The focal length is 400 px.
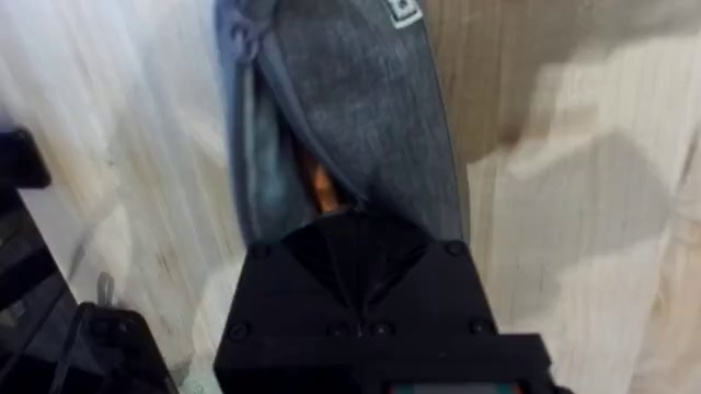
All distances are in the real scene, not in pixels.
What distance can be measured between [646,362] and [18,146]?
1.472ft

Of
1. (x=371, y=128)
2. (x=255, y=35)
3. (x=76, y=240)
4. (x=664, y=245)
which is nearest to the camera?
(x=255, y=35)

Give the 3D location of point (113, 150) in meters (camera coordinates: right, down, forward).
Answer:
(-0.167, -0.028, 0.276)

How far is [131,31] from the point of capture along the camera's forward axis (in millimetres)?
234

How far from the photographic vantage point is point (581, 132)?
0.669 ft

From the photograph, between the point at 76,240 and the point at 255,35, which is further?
the point at 76,240

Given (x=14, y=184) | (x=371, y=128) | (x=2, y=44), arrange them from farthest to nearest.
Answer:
(x=14, y=184) > (x=2, y=44) > (x=371, y=128)

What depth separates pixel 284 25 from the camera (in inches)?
5.22

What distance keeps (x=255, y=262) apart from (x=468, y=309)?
0.252 feet

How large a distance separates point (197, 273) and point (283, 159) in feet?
0.585

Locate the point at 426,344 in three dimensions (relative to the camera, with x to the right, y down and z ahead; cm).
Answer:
(1.9, 4.0, 10.5)

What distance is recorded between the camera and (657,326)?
243 mm

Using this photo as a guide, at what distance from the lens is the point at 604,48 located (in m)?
0.186

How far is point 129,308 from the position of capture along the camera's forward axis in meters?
0.352

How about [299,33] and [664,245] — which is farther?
[664,245]

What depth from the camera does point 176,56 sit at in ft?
0.770

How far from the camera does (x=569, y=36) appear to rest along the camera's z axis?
18.7 cm

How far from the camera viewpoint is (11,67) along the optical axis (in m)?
0.264

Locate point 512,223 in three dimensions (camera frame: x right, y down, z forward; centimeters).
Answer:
(9.2, 1.9, 23.5)

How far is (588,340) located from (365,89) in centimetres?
22.2

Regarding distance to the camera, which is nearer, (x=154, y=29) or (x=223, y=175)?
(x=154, y=29)

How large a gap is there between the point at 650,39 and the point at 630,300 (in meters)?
0.150

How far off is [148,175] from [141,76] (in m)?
0.070
